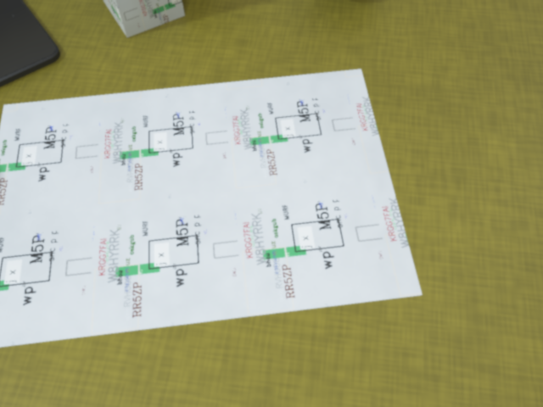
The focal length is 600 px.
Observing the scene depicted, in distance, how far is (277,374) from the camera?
1.210 ft

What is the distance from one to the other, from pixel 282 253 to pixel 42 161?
20.0 centimetres

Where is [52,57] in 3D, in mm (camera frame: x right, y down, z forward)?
(-187, -125, 519)

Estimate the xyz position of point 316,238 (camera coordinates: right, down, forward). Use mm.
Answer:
(31, 25, 420)

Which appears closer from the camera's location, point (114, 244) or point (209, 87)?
point (114, 244)

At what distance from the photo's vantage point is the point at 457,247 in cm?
41.2

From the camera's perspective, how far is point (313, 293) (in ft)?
1.302

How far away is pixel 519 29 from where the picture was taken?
1.735ft

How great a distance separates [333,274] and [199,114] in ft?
0.575

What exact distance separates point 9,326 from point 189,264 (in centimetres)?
12.0

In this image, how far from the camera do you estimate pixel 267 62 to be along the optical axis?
0.517 m

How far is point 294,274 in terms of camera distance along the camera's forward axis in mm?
405

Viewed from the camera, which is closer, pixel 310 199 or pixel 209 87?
pixel 310 199

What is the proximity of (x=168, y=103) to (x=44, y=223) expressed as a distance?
0.449 feet

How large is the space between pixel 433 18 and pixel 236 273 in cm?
30.5

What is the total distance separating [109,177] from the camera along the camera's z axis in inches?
17.91

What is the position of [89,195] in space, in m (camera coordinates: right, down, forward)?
(-0.134, -0.006, 0.447)

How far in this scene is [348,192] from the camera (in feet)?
1.443

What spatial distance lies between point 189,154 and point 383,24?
218 mm

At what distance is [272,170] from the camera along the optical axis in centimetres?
45.4
